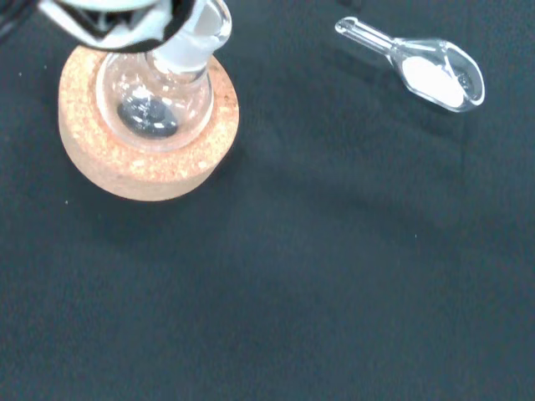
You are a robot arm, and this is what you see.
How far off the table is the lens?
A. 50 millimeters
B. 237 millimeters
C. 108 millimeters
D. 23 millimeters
B. 237 millimeters
